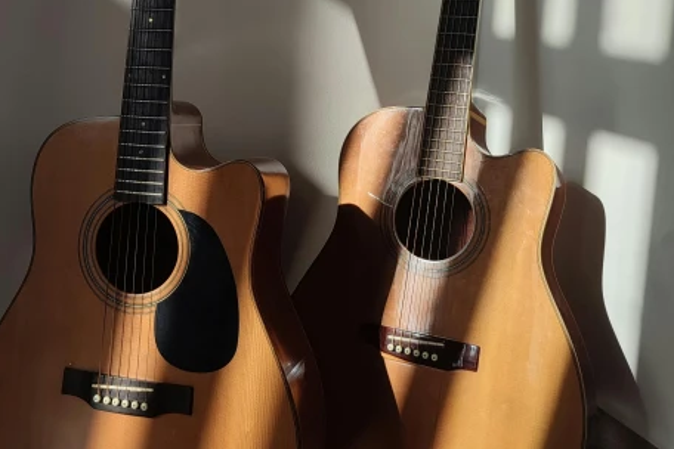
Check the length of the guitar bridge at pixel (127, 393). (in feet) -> 0.5
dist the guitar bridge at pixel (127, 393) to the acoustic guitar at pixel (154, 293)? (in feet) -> 0.4
